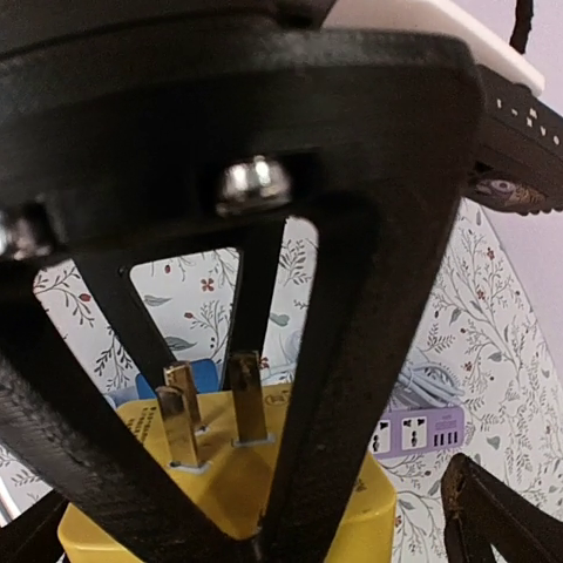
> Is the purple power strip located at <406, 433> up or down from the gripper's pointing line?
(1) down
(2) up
1
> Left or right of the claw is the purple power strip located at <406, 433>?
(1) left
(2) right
2
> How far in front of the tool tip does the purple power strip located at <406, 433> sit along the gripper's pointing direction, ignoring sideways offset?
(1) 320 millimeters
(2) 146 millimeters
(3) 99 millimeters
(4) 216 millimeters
4
